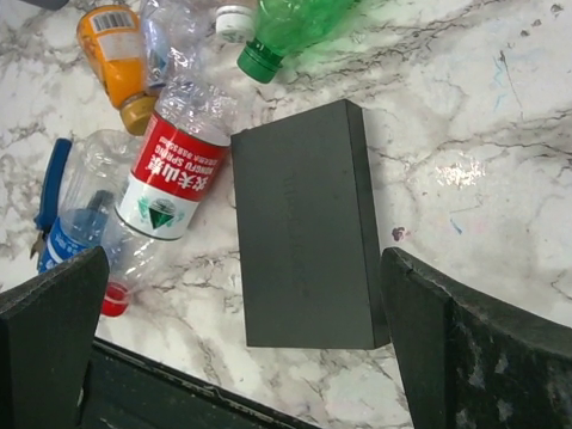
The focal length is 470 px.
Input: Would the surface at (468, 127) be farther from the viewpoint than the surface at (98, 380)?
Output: Nope
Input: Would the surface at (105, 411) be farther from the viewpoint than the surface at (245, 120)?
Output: Yep
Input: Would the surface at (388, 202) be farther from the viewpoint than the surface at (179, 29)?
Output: Nope
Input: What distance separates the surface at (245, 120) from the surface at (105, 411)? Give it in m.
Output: 0.320 metres
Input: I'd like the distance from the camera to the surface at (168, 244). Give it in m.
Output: 0.425 metres
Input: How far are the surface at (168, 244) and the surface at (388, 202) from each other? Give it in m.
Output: 0.211 metres
